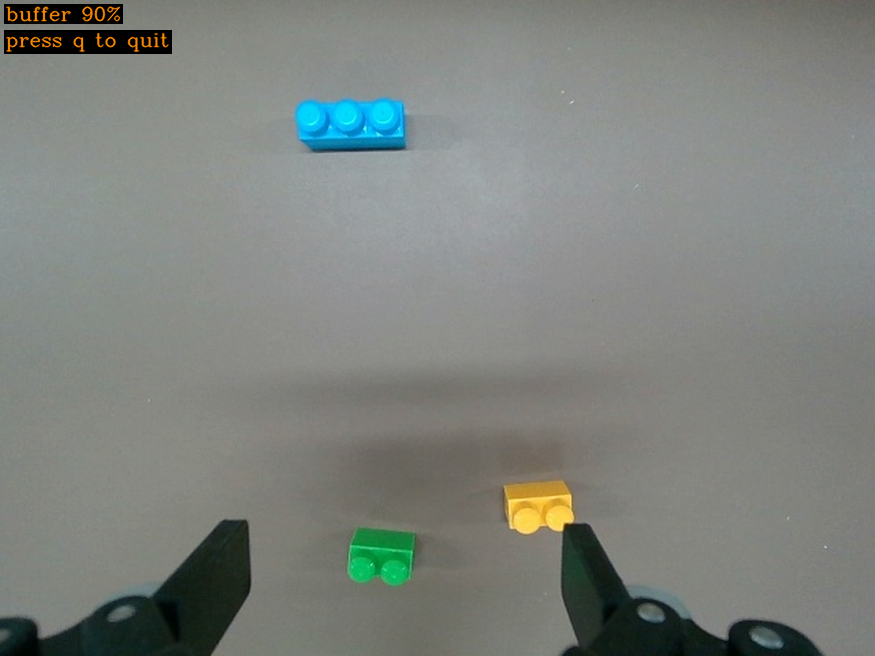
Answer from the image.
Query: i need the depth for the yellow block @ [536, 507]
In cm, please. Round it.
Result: Depth: 51 cm.
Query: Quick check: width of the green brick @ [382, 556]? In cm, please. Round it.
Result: Something like 6 cm.
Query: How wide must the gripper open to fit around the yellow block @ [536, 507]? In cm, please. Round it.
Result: The yellow block @ [536, 507]: about 6 cm.
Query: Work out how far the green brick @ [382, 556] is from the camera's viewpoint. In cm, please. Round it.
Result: It's roughly 52 cm from the lens.
